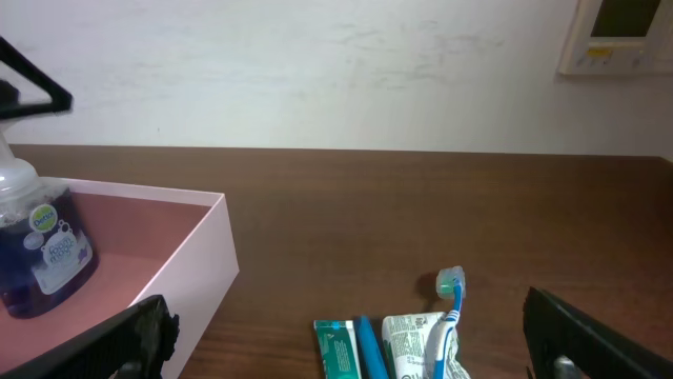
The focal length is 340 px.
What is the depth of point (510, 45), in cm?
53.2
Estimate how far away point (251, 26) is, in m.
0.536
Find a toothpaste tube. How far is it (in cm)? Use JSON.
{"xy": [334, 332], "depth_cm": 27.6}
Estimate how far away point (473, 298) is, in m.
0.319
